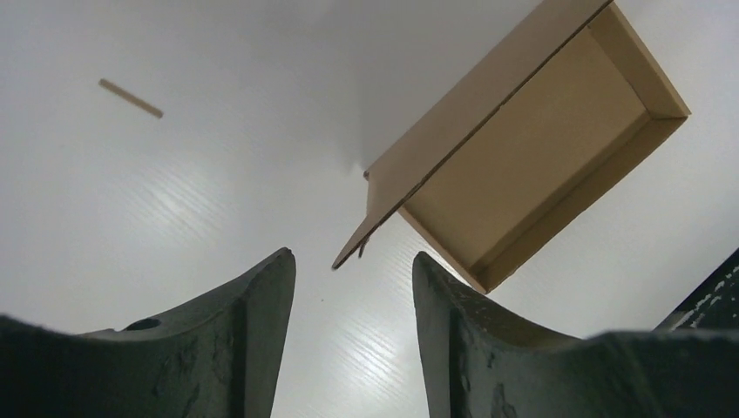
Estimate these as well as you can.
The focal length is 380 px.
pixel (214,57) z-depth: 27.6 centimetres
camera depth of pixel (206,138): 28.9 centimetres
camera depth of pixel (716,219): 31.4 centimetres
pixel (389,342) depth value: 32.9 centimetres
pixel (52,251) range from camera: 30.4 centimetres
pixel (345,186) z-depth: 29.9 centimetres
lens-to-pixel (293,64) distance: 27.9 centimetres
